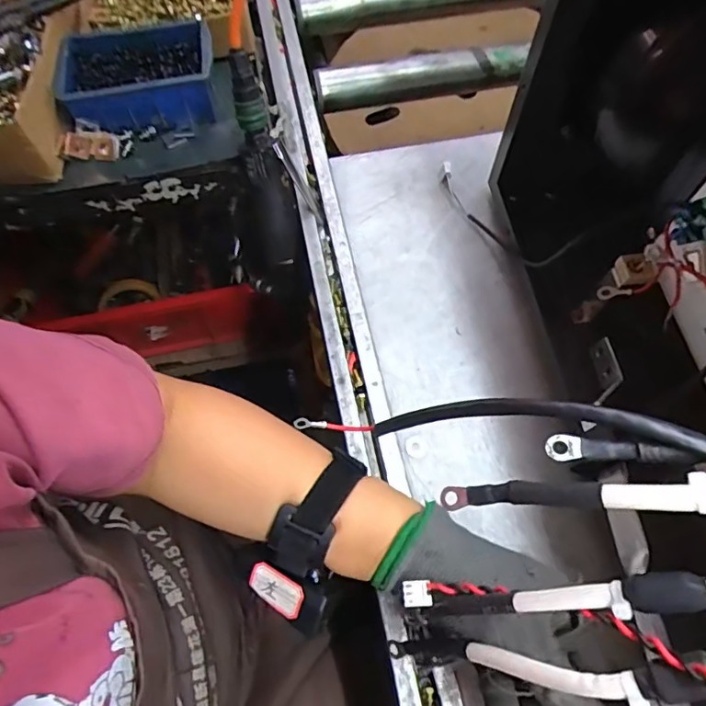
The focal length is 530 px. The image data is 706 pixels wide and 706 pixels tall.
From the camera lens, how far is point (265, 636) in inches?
18.58

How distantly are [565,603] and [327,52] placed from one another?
74.6cm

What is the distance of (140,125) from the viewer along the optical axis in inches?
19.64

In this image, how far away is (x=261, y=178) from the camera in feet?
1.573

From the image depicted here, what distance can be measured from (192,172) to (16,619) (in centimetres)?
40.7

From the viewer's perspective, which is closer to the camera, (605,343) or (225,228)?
(605,343)

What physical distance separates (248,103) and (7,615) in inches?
15.30

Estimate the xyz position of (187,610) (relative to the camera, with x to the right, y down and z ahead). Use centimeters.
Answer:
(-11.8, 18.5, 38.3)

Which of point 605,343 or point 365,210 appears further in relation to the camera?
point 365,210

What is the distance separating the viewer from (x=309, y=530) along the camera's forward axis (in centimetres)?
30.4

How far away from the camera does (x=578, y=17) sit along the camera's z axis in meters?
0.362

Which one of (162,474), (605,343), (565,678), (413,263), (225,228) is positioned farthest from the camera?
(225,228)

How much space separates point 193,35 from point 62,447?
42.1 cm

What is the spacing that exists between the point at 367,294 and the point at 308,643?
316 mm

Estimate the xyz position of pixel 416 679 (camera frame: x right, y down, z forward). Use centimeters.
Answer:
(4.2, 21.7, 35.4)

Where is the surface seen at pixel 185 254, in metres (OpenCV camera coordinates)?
(-0.268, -0.158, 0.853)

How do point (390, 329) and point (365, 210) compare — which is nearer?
point (390, 329)

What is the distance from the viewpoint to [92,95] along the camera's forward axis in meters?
0.465

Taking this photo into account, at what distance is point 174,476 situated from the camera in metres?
0.319

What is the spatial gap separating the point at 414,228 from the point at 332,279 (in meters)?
0.095

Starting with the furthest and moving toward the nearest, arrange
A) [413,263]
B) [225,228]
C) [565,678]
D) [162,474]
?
1. [225,228]
2. [413,263]
3. [162,474]
4. [565,678]

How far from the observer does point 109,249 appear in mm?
908

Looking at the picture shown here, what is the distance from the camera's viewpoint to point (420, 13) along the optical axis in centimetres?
68.9
